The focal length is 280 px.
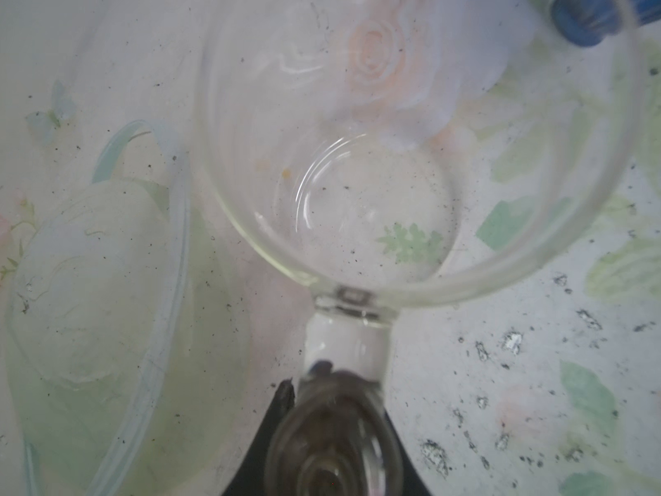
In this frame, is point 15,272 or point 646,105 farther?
point 15,272

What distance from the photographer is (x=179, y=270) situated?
0.590 ft

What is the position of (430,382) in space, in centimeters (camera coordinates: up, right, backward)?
(-6.7, 5.3, -15.3)

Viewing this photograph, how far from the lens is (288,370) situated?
0.544ft

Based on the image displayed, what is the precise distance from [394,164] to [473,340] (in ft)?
0.32

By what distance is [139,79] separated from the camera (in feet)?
0.62

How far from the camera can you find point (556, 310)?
143 mm

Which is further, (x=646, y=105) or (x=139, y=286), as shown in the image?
(x=139, y=286)

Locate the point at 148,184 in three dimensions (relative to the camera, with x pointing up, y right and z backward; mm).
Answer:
(40, -123, -185)

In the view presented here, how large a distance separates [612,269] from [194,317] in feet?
0.76

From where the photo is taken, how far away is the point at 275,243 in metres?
0.17

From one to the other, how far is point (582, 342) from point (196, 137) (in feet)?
0.80

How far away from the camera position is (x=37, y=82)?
20.5cm

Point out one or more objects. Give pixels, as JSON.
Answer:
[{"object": "glass jug", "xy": [368, 206]}]

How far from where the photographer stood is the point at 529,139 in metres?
0.15

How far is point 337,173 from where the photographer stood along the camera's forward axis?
16.3 centimetres

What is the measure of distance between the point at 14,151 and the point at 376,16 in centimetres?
27.9
